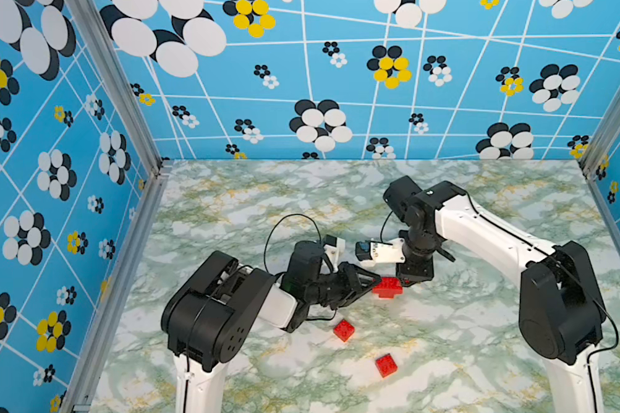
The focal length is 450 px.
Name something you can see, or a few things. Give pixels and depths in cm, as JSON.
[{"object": "small red lego brick", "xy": [387, 366], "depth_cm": 86.6}, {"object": "red lego brick", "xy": [345, 330], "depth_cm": 91.2}]
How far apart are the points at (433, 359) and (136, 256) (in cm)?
70.7
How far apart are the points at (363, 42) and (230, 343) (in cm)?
71.7
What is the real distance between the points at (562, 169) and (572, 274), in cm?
76.0
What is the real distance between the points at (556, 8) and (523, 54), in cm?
11.3
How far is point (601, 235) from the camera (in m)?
1.081
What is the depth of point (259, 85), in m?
1.082
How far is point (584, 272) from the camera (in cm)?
56.1
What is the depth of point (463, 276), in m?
1.012
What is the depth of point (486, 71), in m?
1.060
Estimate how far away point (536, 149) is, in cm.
123.7
